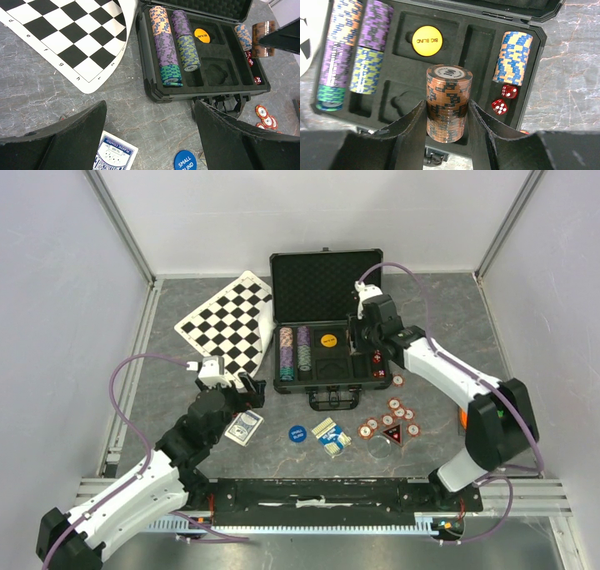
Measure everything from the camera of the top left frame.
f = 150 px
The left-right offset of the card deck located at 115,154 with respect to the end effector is 6 centimetres to the left.
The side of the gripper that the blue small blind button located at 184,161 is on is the right.
